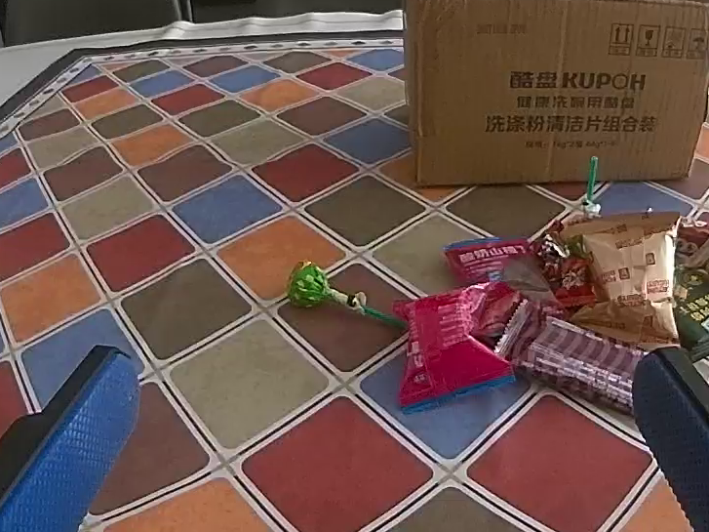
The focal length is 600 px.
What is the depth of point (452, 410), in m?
0.28
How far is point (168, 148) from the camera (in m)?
0.53
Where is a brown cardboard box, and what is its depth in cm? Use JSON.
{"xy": [551, 64], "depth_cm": 39.7}
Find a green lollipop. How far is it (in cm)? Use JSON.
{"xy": [307, 281], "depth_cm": 33.7}
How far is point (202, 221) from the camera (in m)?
0.43
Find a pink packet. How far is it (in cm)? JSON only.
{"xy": [449, 364], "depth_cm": 28.0}
